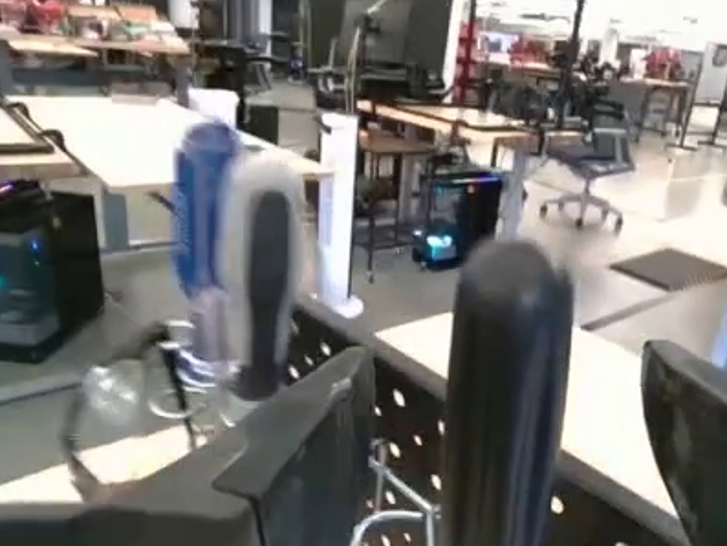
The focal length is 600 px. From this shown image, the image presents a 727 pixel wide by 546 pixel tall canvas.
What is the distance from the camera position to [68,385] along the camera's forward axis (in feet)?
7.271

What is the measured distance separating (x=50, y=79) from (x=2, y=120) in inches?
85.10

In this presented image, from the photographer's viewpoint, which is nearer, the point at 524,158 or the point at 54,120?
the point at 54,120

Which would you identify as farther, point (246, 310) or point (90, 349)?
point (90, 349)

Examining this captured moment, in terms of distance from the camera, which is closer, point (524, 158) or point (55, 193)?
point (55, 193)

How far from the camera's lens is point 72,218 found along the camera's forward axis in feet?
8.088

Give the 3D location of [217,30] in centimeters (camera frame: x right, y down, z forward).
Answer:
(-113.6, -192.0, 487.0)

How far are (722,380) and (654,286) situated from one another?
355.3 cm

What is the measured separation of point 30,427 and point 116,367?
200.0cm

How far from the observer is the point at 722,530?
0.240 ft

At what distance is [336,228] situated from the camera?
2.619m

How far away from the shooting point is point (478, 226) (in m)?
3.297

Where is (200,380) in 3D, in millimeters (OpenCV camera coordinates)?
(-69, 47, 269)

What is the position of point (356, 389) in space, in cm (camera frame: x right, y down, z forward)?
(-0.1, 1.8, 9.1)

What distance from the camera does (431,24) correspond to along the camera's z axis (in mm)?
3852

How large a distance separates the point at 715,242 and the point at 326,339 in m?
2.054

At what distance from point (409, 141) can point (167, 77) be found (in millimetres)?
2236

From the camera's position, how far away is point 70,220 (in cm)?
245.4

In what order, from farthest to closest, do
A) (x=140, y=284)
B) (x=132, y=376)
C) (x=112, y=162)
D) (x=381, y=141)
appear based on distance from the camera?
(x=381, y=141) > (x=140, y=284) > (x=112, y=162) > (x=132, y=376)

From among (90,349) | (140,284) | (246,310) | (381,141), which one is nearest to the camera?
(246,310)

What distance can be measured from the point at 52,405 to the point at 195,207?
2157mm

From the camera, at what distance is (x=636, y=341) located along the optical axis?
263.0 cm

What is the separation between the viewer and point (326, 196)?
256.8cm
